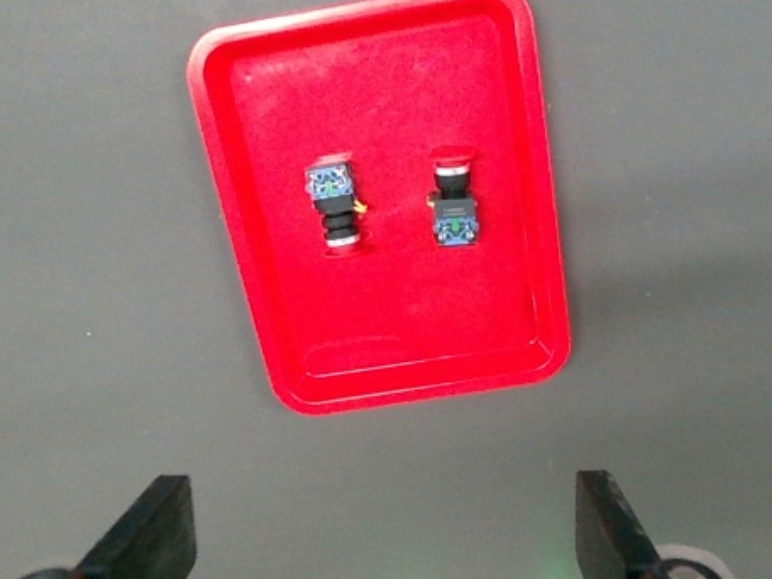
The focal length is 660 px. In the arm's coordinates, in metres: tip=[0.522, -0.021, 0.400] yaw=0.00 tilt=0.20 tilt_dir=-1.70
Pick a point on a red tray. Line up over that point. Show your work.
Red tray: pixel (391, 78)
Where the gripper would land: (426, 206)
Error right in the picture ≈ -0.025 m
Error up in the picture ≈ 0.105 m
Picture right, in the arm's axes = (cos(yaw), sin(yaw)) = (cos(0.00), sin(0.00)) = (1.000, 0.000)
Picture up, in the arm's axes = (-sin(yaw), cos(yaw)) = (0.000, 1.000)
Move = error right × picture right + error up × picture up = -0.025 × (1.000, 0.000) + 0.105 × (0.000, 1.000) = (-0.025, 0.105) m
New position = tip + move = (0.522, -0.021) + (-0.025, 0.105) = (0.497, 0.084) m
Length of the move = √((-0.025)² + 0.105²) = 0.108 m
Lined up to begin with (within 0.02 m)? 0.108 ≥ 0.02, so no
